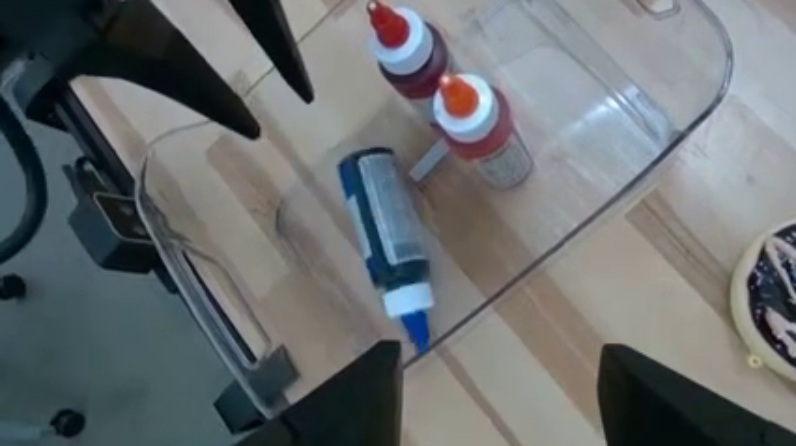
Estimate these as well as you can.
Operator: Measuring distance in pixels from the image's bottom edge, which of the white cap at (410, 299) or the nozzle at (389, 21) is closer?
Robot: the white cap
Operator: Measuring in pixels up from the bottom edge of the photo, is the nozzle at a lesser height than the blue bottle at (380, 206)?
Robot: no
